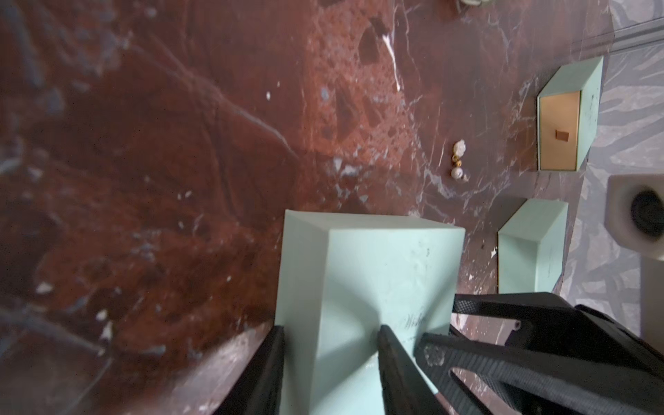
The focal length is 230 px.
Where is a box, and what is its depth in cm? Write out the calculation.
Position in the image: (568, 100)
Endpoints: (562, 170), (571, 63)
Span in the image = √((571 - 562)² + (170 - 63)²) = 107 px
Physical span ≈ 12.2 cm
Depth = focal length × physical span / span in the image = 230 × 12.2 / 107 = 26.2 cm
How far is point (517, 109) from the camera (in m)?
0.236
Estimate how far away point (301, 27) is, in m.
0.097
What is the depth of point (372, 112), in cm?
12.5
